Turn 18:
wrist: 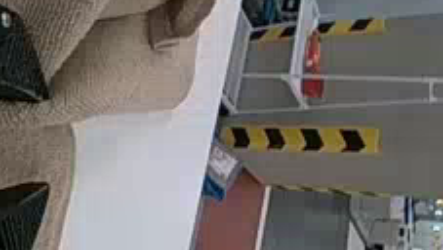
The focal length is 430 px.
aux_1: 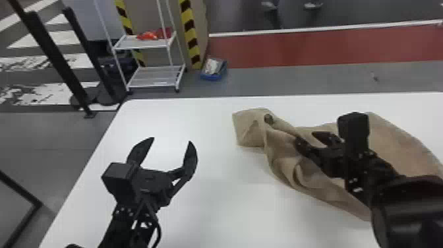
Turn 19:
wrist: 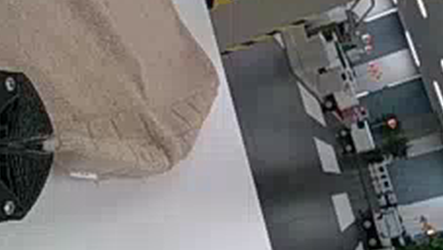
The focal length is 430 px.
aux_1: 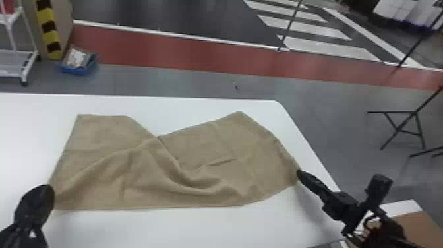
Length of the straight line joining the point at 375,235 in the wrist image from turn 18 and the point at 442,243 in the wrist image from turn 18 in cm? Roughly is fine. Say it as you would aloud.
five hundred sixteen centimetres
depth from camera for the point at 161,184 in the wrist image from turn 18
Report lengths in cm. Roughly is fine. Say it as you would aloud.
thirty-seven centimetres
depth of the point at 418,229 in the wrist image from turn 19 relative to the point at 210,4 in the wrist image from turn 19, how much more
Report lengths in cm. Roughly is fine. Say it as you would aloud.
one thousand fifty-six centimetres
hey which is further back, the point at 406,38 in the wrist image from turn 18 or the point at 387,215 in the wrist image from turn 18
the point at 387,215 in the wrist image from turn 18
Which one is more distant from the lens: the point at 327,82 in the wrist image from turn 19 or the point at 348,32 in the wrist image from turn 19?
the point at 348,32 in the wrist image from turn 19
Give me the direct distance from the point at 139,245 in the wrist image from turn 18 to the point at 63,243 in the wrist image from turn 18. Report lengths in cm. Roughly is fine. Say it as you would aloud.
eight centimetres
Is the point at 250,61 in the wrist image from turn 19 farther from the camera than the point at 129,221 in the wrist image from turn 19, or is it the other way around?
the point at 250,61 in the wrist image from turn 19
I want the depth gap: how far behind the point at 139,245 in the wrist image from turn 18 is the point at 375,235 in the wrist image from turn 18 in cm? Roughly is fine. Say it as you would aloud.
seven hundred sixty-eight centimetres
